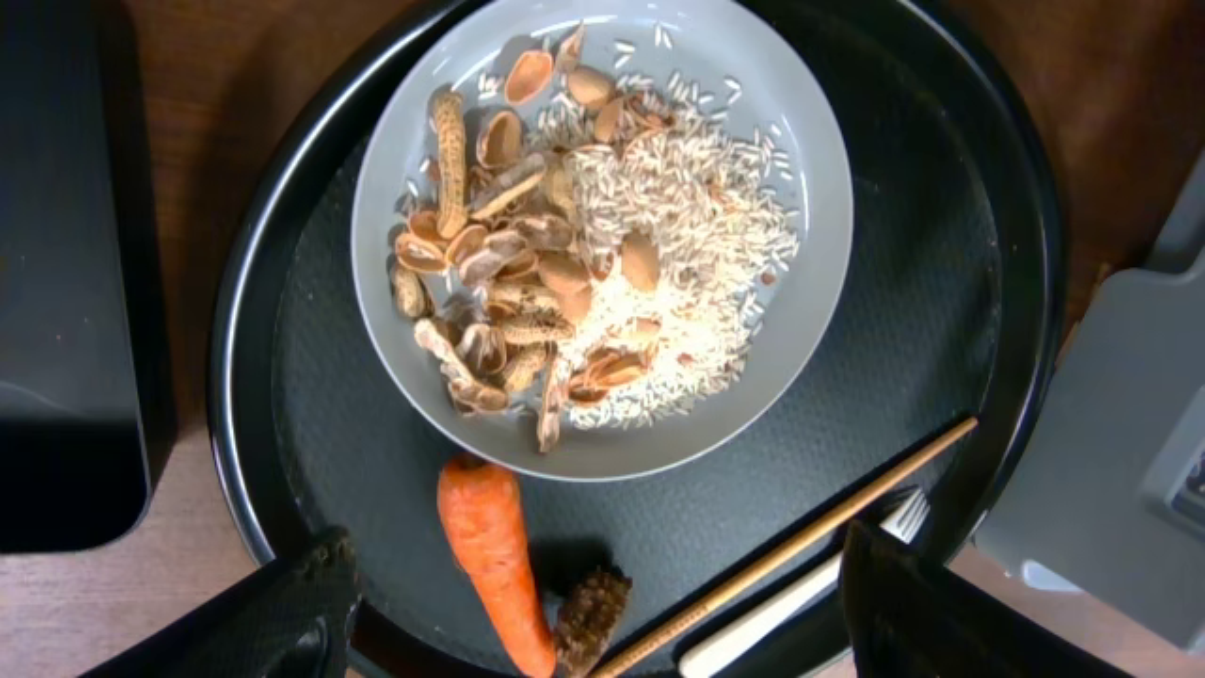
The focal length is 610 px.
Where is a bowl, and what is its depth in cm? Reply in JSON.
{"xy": [705, 38], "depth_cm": 21.1}
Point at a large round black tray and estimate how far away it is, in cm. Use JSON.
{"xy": [934, 351], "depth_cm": 29.3}
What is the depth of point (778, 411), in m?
0.284
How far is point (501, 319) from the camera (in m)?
0.231
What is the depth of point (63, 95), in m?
0.189
